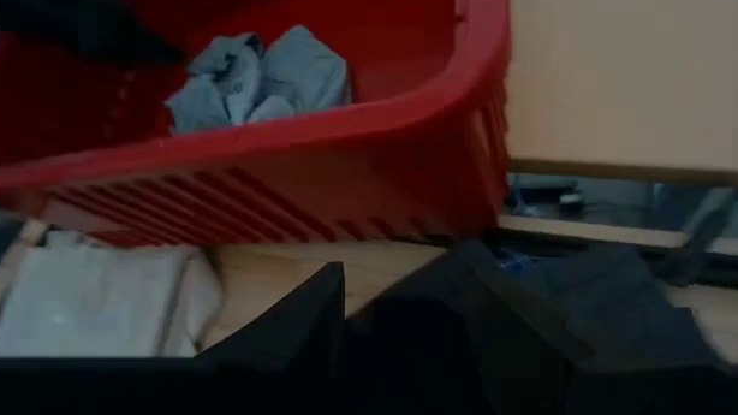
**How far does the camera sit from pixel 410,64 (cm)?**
The range from the camera to pixel 410,64 is 45.4 centimeters.

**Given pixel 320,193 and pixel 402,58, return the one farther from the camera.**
Between pixel 320,193 and pixel 402,58, the one lying at greater depth is pixel 402,58.

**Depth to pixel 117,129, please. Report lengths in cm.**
The camera sees pixel 117,129 at a depth of 54.6 centimeters.

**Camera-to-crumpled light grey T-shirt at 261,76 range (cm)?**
The range from the camera to the crumpled light grey T-shirt at 261,76 is 49.5 centimeters.

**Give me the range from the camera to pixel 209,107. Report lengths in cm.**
Pixel 209,107 lies at roughly 48.9 centimeters from the camera.

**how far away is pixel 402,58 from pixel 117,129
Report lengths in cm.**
The distance separating pixel 117,129 and pixel 402,58 is roughly 40.9 centimeters.

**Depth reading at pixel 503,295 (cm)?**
The distance between the camera and pixel 503,295 comes out to 8.3 centimeters.

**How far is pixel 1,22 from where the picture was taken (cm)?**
The camera depth at pixel 1,22 is 36.2 centimeters.

